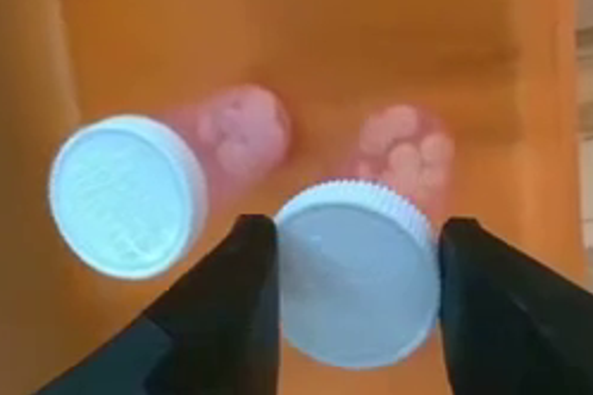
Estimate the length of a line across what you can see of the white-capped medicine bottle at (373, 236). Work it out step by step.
Physical size ≈ 2.1 cm
Opposite edges: (278, 227), (435, 242)
Size in the image = √((435 - 278)² + (242 - 227)²) = 158 px
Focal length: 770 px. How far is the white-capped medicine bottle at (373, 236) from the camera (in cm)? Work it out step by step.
Distance = focal length × physical size / size in the image = 770 × 2.1 / 158 = 10.2 cm
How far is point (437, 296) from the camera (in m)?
0.102
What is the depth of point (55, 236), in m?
0.197
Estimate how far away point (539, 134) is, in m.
0.165
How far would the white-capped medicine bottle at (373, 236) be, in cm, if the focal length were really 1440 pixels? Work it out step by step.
Distance = focal length × physical size / size in the image = 1440 × 2.1 / 158 = 19.1 cm
